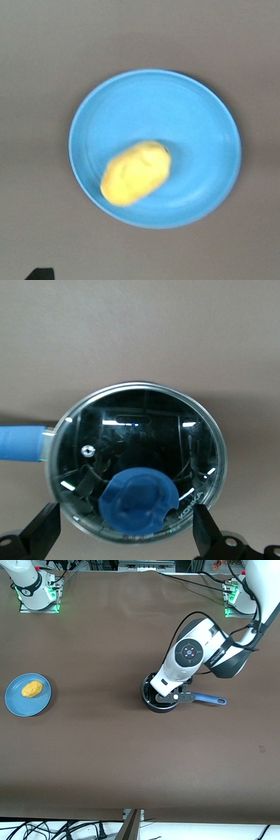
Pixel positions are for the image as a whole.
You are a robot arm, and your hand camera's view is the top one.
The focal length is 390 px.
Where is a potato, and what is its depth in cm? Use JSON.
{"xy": [137, 174], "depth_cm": 42.6}
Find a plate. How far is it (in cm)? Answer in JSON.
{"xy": [197, 146], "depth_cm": 46.9}
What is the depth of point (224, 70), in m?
0.44
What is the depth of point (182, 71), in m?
0.44
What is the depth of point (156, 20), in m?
0.42
